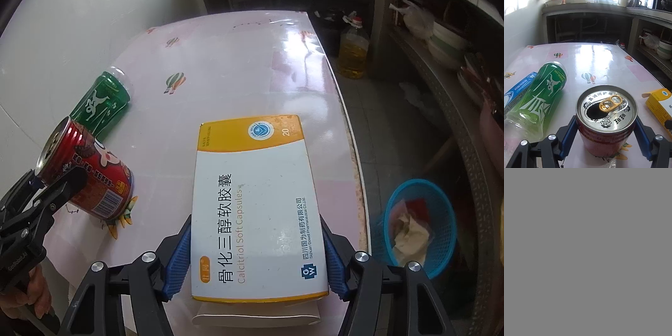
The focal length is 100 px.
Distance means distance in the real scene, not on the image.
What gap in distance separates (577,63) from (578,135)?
0.817 feet

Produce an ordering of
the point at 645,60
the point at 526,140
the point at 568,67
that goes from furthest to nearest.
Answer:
the point at 645,60, the point at 568,67, the point at 526,140

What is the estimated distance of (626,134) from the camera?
84mm

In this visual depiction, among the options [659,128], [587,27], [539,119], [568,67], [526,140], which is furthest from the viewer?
[587,27]

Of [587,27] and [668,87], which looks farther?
[587,27]

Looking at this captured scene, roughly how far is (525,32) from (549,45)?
0.289 meters

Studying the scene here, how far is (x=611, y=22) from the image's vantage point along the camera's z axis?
3.979 feet

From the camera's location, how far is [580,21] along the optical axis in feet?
3.965

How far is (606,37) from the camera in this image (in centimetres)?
134.0

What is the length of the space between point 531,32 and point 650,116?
3.040ft

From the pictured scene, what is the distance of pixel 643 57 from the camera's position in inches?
41.98

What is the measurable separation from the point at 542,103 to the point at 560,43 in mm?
479

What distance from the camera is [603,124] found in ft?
0.283

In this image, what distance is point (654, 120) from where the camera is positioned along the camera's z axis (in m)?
0.165

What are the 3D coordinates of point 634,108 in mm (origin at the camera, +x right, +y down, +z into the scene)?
(47, 25, 95)

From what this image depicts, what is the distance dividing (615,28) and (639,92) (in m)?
1.359

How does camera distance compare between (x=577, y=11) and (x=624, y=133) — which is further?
(x=577, y=11)

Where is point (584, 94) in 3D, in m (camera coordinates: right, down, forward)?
(-0.004, 0.012, 0.114)

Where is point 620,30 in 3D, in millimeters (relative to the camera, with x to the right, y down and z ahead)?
(447, -793, 1302)

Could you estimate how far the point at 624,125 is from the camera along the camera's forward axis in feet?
0.270

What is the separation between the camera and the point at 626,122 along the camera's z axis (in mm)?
85

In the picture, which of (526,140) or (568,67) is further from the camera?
(568,67)

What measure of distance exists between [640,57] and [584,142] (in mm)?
1200
